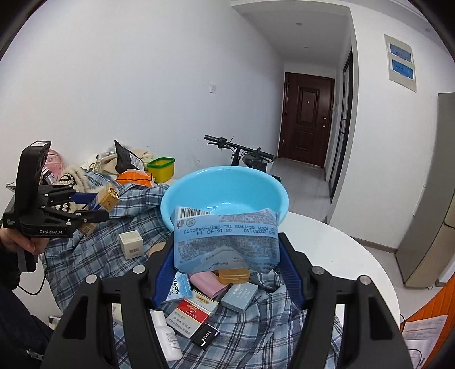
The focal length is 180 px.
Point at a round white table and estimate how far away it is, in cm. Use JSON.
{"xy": [341, 255], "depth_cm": 40.0}
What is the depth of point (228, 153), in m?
1.985
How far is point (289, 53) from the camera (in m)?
2.536
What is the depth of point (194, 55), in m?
1.041
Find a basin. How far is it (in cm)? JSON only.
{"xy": [224, 187], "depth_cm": 55.1}
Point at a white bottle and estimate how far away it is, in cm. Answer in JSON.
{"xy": [166, 332], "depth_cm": 18.7}
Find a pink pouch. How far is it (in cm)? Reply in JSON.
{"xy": [207, 283], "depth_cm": 28.5}
